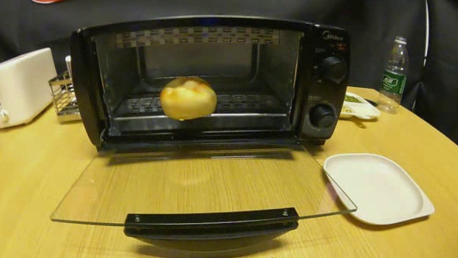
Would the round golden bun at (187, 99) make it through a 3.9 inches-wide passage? yes
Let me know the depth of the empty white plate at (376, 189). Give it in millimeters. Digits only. 253
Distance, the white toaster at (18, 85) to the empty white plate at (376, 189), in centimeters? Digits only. 62
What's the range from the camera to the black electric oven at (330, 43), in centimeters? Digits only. 22
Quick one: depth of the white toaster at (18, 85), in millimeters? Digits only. 349
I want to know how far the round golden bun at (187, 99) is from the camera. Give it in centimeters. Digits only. 27
